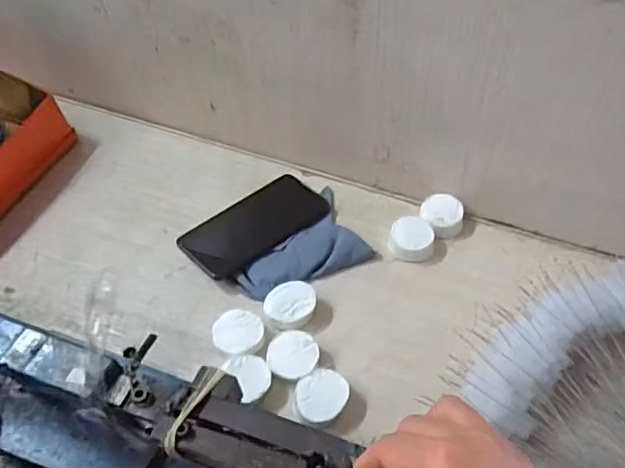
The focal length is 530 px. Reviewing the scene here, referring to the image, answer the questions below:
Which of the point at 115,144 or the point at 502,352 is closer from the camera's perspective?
the point at 502,352

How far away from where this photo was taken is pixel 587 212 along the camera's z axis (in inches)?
21.63

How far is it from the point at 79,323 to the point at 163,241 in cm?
12.2

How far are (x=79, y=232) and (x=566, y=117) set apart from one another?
20.84 inches

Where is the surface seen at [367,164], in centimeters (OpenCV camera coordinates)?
(6.7, -8.1, 62.7)

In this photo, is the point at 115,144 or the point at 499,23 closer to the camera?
the point at 499,23

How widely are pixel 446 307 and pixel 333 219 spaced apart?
166 mm

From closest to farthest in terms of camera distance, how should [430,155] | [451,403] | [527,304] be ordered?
[451,403], [527,304], [430,155]

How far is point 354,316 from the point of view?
1.756 ft

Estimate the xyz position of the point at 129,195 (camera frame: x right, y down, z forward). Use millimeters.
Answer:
(-211, -42, 659)

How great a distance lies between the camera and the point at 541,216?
57.9 cm

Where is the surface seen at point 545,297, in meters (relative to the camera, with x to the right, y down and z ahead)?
(0.220, 0.059, 0.473)

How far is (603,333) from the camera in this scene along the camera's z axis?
465mm

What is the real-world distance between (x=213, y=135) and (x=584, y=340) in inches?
20.00

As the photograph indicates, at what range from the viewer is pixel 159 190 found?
66.9 centimetres

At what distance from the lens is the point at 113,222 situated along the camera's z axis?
63.5cm

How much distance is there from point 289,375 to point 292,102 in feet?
1.01

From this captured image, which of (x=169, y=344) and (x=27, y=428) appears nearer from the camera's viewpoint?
(x=27, y=428)

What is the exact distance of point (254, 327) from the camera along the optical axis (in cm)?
51.1

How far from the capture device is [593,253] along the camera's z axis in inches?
22.50

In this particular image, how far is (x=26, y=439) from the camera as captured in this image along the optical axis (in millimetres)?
422

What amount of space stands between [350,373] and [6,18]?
1.995 feet

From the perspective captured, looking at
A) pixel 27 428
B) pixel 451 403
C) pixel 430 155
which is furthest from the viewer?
pixel 430 155
